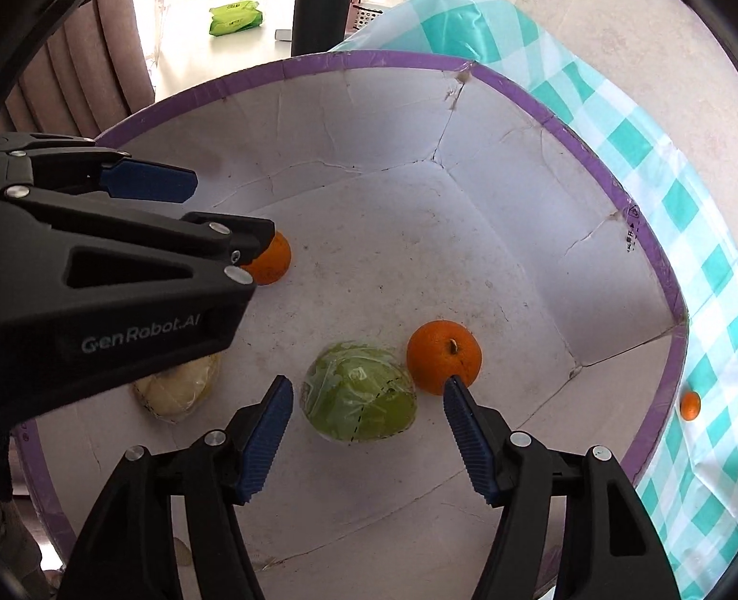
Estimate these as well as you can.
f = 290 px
Along the viewing direction, how far away is the surface at (161, 173)? -> The surface at (161, 173) sits 10.6 centimeters from the camera.
The surface at (600, 405) or the surface at (534, 276), which one's closer? -> Looking at the surface at (534, 276) and the surface at (600, 405), the camera sits closer to the surface at (600, 405).
Of the surface at (157, 502) and the surface at (408, 540), which sits deeper in the scene? -> As for the surface at (157, 502) and the surface at (408, 540), the farther away is the surface at (408, 540).
From where this photo was taken, how far away is the surface at (310, 333)? -> The camera sees the surface at (310, 333) at a depth of 18.4 centimeters.
